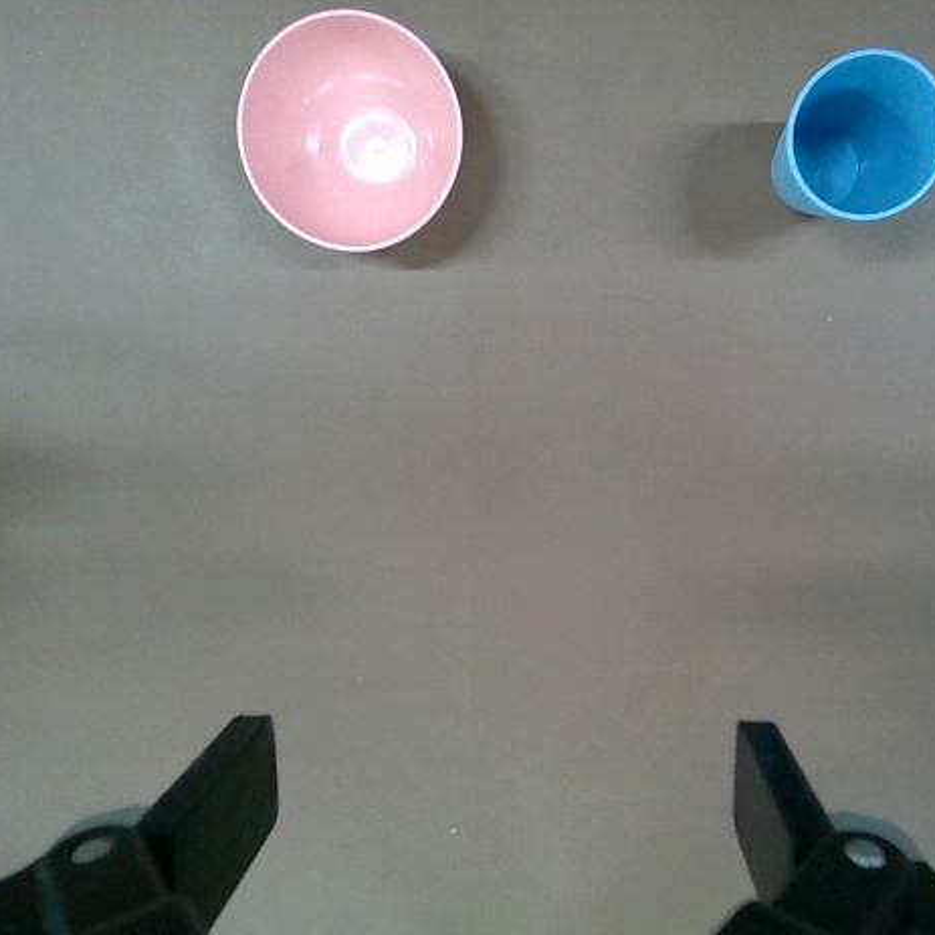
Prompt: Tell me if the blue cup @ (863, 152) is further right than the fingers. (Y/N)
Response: Y

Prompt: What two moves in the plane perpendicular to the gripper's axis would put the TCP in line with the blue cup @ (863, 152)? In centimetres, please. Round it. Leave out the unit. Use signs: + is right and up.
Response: [20, 21]

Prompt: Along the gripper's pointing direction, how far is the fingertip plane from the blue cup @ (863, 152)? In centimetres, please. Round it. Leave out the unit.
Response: 34

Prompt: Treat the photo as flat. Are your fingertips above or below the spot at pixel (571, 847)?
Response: above

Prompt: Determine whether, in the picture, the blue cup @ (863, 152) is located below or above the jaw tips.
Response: above

